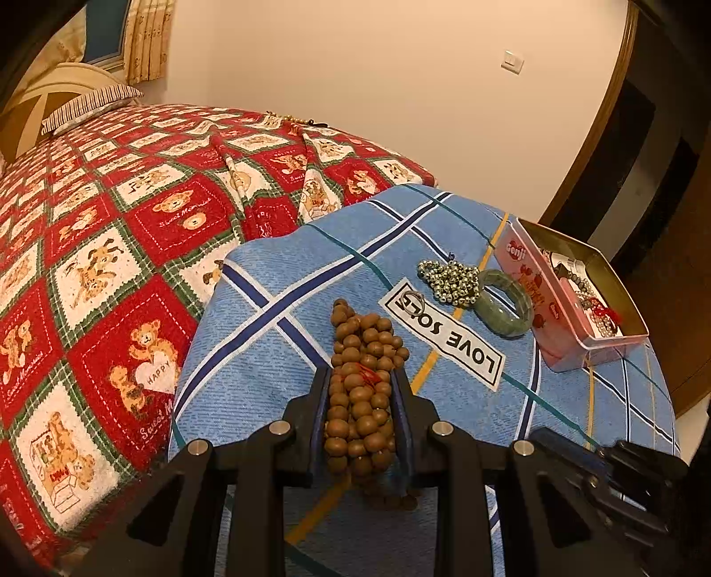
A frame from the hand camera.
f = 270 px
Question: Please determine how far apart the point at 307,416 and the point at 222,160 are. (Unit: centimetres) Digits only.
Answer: 30.3

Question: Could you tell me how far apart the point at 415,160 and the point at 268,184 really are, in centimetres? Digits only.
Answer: 121.7

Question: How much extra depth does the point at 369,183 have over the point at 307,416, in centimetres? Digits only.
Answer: 23.8

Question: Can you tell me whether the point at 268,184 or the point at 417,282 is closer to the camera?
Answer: point at 417,282

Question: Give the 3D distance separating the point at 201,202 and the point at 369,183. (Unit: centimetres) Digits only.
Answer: 20.5

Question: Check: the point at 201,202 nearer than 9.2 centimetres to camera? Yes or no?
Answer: no

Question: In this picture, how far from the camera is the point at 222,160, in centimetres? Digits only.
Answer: 25.7

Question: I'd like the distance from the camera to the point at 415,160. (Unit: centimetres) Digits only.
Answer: 122.8

